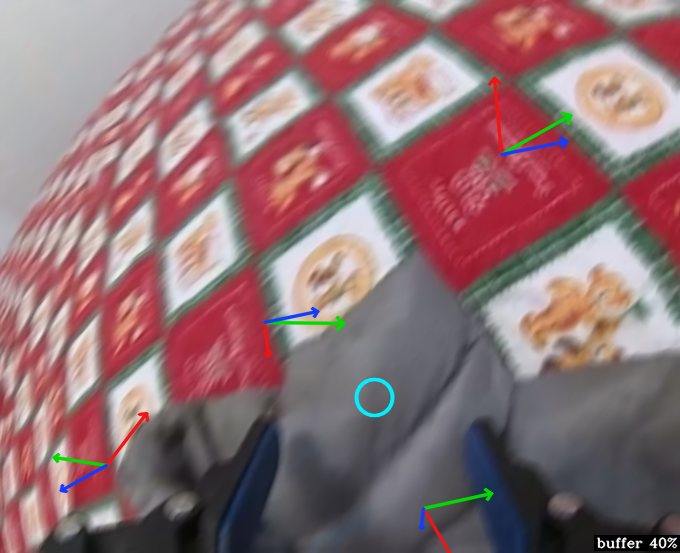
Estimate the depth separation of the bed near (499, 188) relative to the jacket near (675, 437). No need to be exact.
Approx. 98 mm
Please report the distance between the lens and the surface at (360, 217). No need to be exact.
Approx. 206 mm
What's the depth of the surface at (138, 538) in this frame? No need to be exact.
Approx. 59 mm
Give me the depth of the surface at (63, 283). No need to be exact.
Approx. 443 mm
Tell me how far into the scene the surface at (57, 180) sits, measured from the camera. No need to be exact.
Approx. 740 mm
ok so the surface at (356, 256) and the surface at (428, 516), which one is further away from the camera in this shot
The surface at (356, 256)
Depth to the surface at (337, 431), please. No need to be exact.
Approx. 116 mm
